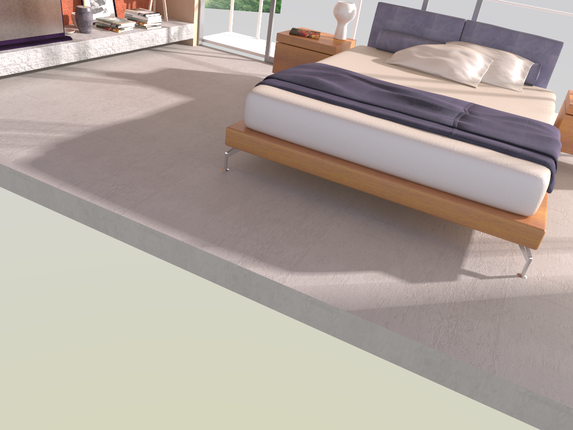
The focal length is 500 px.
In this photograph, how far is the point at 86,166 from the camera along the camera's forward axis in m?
3.15

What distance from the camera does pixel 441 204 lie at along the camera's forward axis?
2.77 m

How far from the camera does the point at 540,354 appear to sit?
2.21 metres

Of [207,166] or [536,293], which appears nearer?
[536,293]

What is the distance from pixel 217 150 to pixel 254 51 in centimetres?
294

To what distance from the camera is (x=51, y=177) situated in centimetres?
297

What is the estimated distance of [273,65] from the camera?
4948 millimetres

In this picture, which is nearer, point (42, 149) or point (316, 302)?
point (316, 302)

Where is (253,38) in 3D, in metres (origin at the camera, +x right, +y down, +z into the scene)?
(-0.44, -2.39, 6.74)

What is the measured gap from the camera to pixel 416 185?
2834 millimetres

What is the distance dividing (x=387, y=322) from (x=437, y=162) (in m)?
0.98

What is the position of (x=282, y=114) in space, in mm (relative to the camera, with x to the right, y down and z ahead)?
(-26, -614, 3034)

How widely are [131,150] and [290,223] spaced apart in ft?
4.32

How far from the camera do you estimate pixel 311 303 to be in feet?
7.74

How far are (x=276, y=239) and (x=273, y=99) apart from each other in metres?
0.91

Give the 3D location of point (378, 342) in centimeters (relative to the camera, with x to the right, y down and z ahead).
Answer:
(42, 59, 227)

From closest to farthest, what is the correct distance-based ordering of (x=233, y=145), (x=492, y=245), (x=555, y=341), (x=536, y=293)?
(x=555, y=341), (x=536, y=293), (x=492, y=245), (x=233, y=145)

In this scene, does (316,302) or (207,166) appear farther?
(207,166)

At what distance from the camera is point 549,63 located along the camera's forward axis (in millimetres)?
4291

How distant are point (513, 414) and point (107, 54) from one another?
4713mm

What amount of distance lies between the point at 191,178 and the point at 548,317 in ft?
7.13

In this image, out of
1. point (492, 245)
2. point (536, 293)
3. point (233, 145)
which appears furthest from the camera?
point (233, 145)

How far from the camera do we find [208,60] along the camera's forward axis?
5.74m
